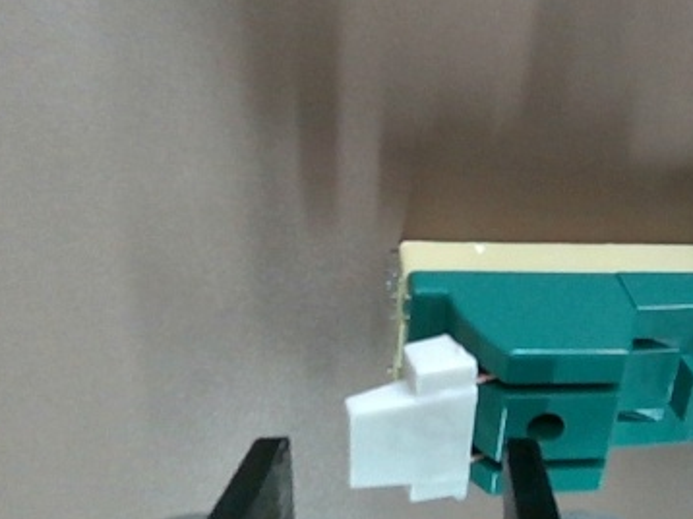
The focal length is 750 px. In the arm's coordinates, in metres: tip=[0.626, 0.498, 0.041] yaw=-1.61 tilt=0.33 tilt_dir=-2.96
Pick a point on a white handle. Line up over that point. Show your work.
White handle: pixel (417, 415)
Going straight down, the gripper lands at: (394, 487)
Gap right in the picture: about 0.005 m
Gap up in the picture: about 0.020 m
Picture right, in the arm's axes = (cos(yaw), sin(yaw)) = (cos(-1.61), sin(-1.61)) = (-0.039, -0.999)
Picture up, in the arm's axes = (-sin(yaw), cos(yaw)) = (0.999, -0.039)
Move = gap right * picture right + gap up * picture up = 0.005 * (-0.039, -0.999) + 0.020 * (0.999, -0.039) = (0.020, -0.006) m
New position = tip + move = (0.626, 0.498) + (0.020, -0.006) = (0.646, 0.492) m
Length of the move = sqrt(0.020^2 + (-0.006)^2) = 0.021 m
Lined up before the move (within 0.02 m)? 0.021 >= 0.02, so no
